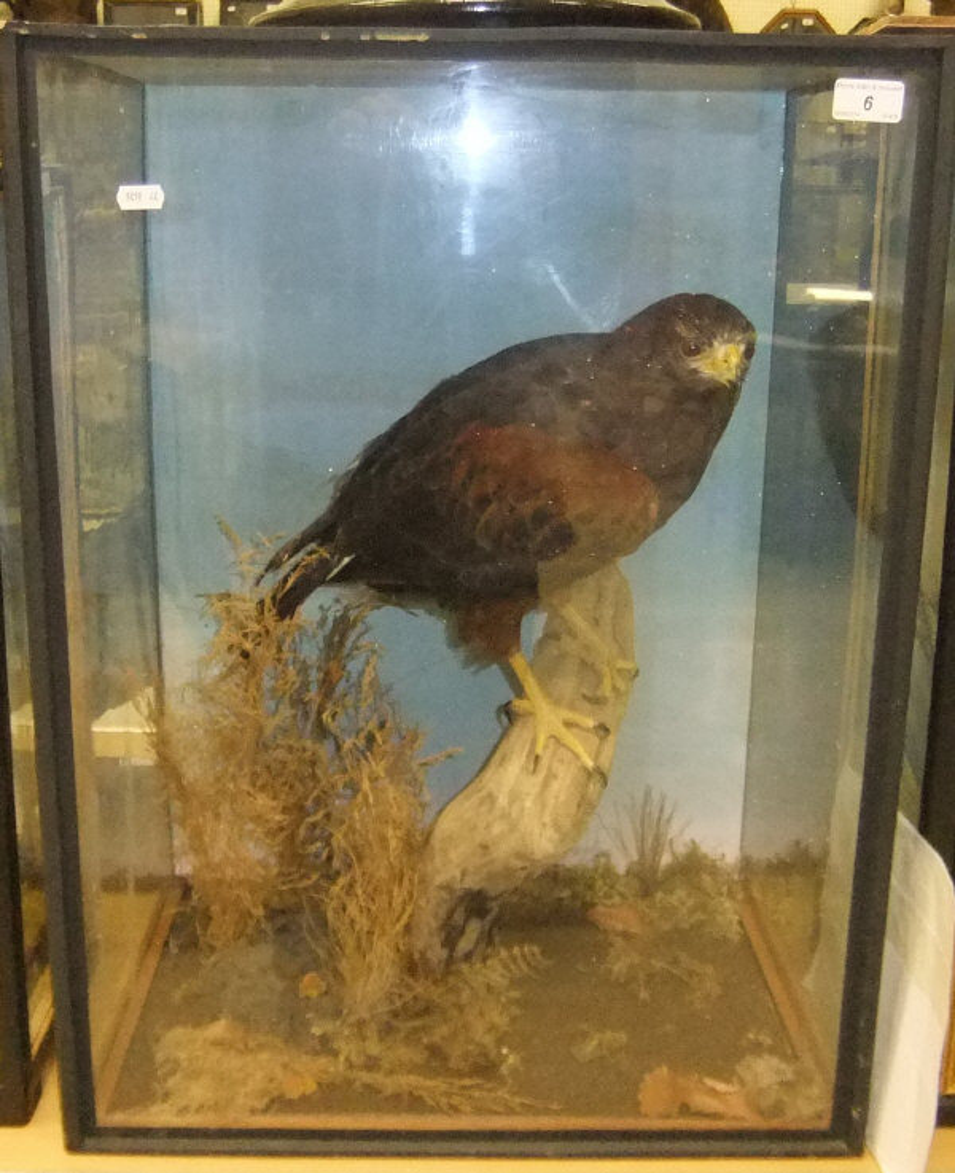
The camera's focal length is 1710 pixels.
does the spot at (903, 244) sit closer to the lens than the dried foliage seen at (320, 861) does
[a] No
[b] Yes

b

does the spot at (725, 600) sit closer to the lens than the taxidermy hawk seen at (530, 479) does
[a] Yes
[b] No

b

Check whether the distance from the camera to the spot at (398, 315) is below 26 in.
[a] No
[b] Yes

a

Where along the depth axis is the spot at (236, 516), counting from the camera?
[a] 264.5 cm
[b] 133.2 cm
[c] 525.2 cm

b

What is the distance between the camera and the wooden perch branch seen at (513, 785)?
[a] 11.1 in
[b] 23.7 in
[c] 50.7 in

c

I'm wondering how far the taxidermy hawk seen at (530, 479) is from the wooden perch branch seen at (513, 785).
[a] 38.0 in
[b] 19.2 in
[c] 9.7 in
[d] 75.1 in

c

